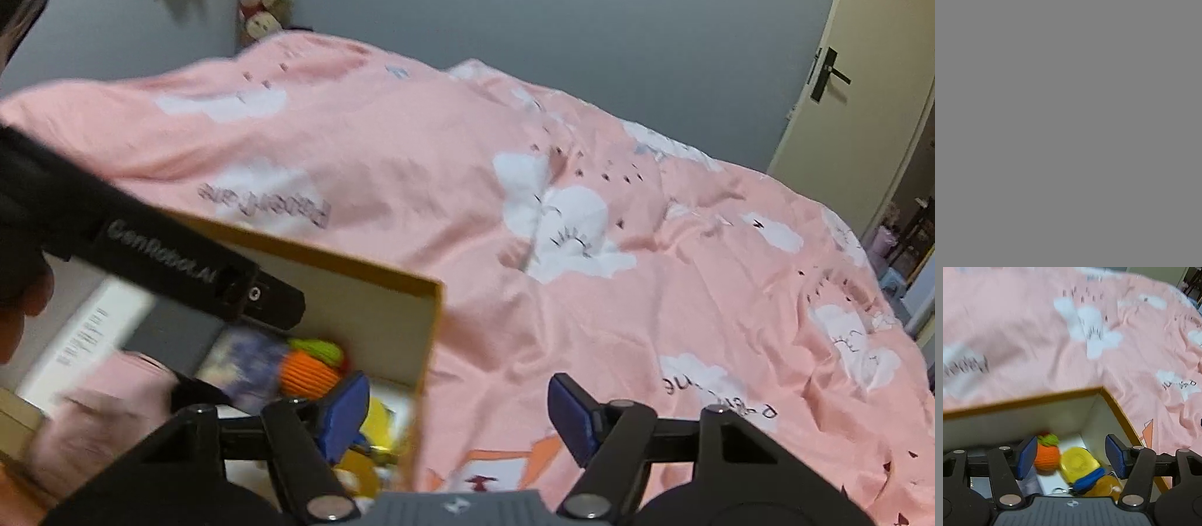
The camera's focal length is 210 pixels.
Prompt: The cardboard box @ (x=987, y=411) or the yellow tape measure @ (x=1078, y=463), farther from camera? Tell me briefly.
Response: The yellow tape measure is further.

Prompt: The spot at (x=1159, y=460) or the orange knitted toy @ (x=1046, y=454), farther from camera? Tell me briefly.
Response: The orange knitted toy @ (x=1046, y=454) is further.

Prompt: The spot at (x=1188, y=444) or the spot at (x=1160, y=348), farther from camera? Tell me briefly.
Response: The spot at (x=1160, y=348) is further.

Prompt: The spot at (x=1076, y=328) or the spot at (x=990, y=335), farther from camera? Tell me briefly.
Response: The spot at (x=1076, y=328) is further.

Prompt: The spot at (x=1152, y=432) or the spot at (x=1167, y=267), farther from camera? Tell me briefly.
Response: The spot at (x=1167, y=267) is further.

